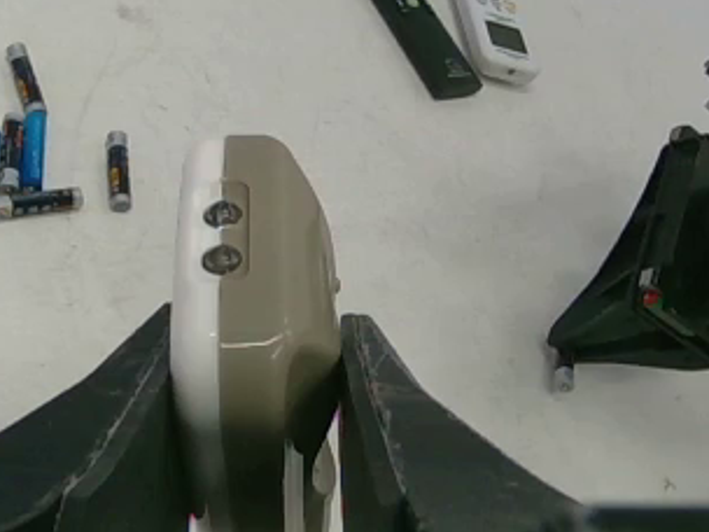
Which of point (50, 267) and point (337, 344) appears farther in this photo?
point (50, 267)

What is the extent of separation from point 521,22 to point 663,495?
328mm

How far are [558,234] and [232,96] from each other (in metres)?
0.22

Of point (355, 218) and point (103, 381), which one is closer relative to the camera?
point (103, 381)

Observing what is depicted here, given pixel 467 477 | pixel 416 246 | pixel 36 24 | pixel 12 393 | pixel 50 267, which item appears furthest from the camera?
pixel 416 246

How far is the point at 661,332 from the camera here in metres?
0.44

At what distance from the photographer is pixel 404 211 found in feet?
1.70

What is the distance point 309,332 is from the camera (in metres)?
0.12

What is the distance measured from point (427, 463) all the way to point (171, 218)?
1.206 feet

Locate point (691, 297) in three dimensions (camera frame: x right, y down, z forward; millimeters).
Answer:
(152, 14, 425)

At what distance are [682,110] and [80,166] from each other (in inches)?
19.25

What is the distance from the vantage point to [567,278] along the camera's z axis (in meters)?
0.55

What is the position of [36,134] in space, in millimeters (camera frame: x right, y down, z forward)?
(-148, -61, 416)

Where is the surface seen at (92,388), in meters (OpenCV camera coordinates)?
(-0.030, 0.014, 0.105)

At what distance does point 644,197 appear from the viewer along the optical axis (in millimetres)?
472

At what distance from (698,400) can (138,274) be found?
1.103 ft

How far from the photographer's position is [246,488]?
0.12 meters

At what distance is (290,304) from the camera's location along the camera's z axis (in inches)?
4.54

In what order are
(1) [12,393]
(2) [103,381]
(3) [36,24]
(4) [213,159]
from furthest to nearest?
(3) [36,24]
(1) [12,393]
(4) [213,159]
(2) [103,381]

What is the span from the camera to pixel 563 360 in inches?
19.59

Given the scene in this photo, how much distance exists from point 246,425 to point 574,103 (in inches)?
22.99

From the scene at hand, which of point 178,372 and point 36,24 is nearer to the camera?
point 178,372

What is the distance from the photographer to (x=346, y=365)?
0.12 m
